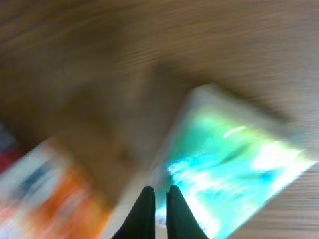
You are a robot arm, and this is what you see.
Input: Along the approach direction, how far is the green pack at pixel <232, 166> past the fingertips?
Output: The approach-axis offset between the TCP and the green pack at pixel <232, 166> is 0.8 centimetres.
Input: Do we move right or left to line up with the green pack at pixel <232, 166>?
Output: With respect to the fingers, the green pack at pixel <232, 166> is located on the right.
